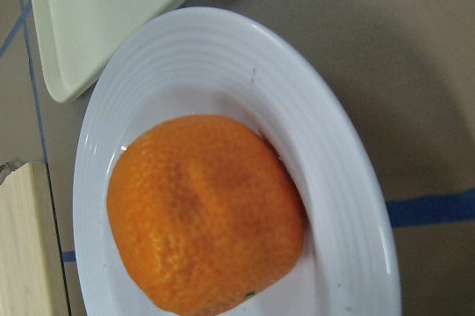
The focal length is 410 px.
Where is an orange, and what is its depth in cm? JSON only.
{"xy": [205, 211], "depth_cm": 12.8}
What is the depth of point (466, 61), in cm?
12.5
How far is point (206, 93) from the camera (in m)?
0.17
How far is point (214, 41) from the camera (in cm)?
15.8
